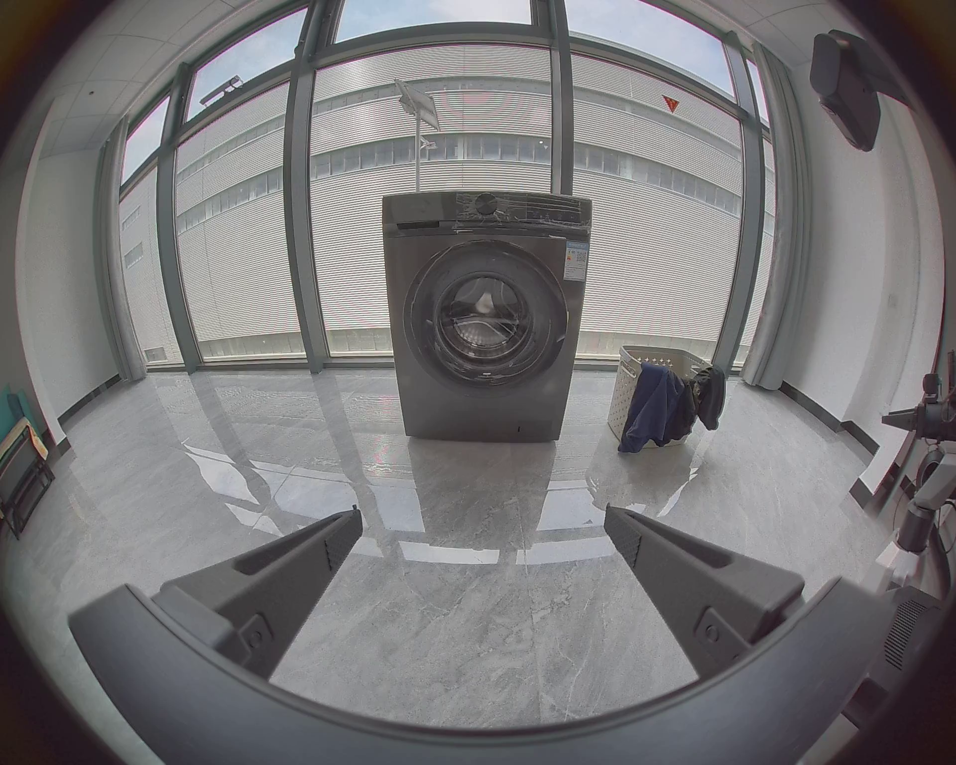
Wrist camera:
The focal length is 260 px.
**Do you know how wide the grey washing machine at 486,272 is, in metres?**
Around 0.578m.

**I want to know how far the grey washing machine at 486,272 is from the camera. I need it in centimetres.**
Around 69.4cm.

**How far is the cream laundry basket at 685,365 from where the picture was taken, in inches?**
Around 37.4in.

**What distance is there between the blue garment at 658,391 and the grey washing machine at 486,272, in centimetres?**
Around 65.8cm.

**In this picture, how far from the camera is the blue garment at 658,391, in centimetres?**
Around 73.4cm.

